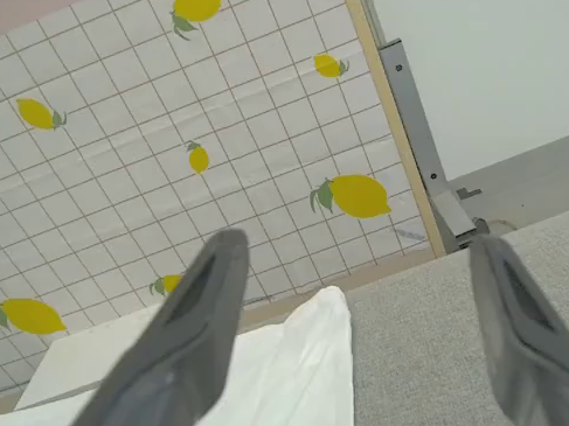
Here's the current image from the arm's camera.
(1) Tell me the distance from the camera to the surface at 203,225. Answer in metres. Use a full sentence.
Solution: The range from the camera to the surface at 203,225 is 0.921 meters.
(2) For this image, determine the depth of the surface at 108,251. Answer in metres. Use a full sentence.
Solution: The distance between the camera and the surface at 108,251 comes out to 0.949 meters.
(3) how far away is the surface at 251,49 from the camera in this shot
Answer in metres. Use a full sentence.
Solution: The z-distance from the camera to the surface at 251,49 is 0.792 meters.
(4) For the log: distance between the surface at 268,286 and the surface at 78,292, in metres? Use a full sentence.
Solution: The real-world distance between the surface at 268,286 and the surface at 78,292 is approximately 0.313 meters.
